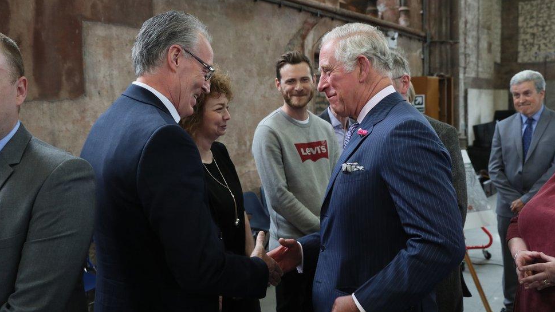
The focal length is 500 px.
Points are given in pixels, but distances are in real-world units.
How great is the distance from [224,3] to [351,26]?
3963mm

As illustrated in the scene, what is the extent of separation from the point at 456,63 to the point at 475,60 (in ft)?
5.47

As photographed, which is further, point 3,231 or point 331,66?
point 331,66

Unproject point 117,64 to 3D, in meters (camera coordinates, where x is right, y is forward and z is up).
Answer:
(-1.42, 4.41, 0.81)

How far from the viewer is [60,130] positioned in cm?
399

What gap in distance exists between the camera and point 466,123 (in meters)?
11.9

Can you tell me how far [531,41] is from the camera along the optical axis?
13.9m

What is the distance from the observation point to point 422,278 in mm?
1491

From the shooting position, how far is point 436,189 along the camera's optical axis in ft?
4.87

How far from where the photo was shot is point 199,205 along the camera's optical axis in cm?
150

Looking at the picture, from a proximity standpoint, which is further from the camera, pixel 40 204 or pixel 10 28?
pixel 10 28

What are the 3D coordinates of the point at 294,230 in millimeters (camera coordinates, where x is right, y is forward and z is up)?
(99, 2965, -448)

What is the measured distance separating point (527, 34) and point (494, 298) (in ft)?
38.3

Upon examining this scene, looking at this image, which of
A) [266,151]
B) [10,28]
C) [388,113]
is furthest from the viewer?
[10,28]

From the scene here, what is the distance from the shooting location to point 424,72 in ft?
36.1

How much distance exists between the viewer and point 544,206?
2280mm

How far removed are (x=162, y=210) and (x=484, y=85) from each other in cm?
1344

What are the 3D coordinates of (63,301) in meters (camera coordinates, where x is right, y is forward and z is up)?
(-0.62, 1.43, -0.42)

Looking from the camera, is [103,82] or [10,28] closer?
[10,28]

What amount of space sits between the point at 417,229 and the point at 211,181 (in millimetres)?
1030

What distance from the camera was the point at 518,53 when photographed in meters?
14.1

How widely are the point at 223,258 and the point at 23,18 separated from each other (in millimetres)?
2985

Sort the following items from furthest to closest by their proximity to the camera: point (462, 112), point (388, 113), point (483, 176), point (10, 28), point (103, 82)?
point (462, 112), point (483, 176), point (103, 82), point (10, 28), point (388, 113)
